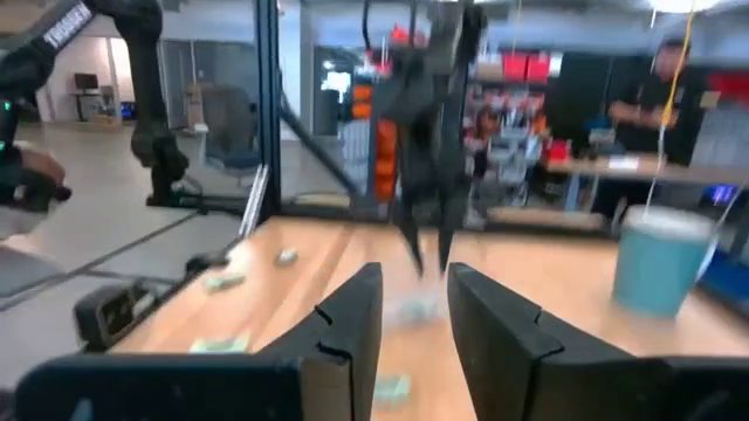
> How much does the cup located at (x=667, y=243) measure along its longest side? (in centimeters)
14.3 cm
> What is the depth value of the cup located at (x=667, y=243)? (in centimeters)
45.8 cm
